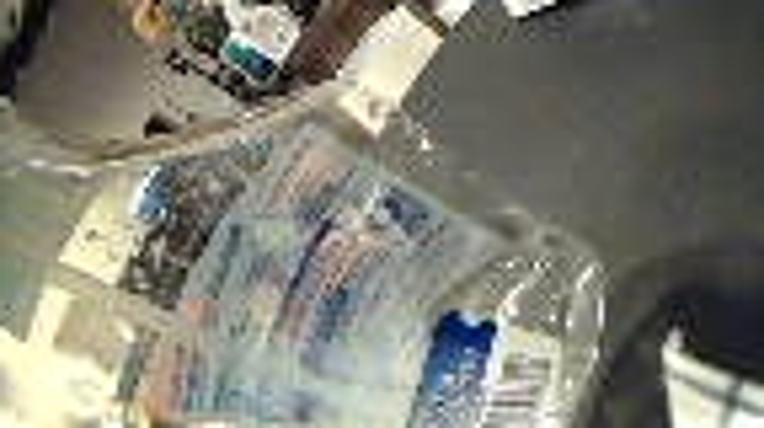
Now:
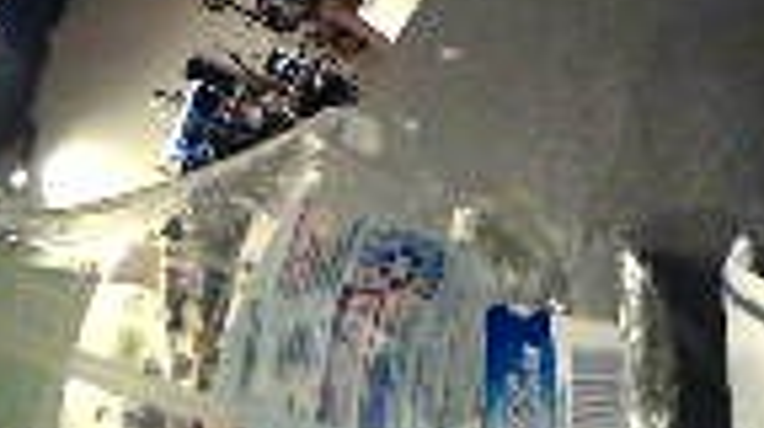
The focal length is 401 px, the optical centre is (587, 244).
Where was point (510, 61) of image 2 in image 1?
[485, 169]
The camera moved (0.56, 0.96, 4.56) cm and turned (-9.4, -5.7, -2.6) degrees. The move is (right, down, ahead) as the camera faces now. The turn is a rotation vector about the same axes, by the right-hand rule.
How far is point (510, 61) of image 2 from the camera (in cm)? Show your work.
Same point in image 1: (485, 169)
Lens distortion: too large to triangulate
Estimated depth: about 23.9 cm
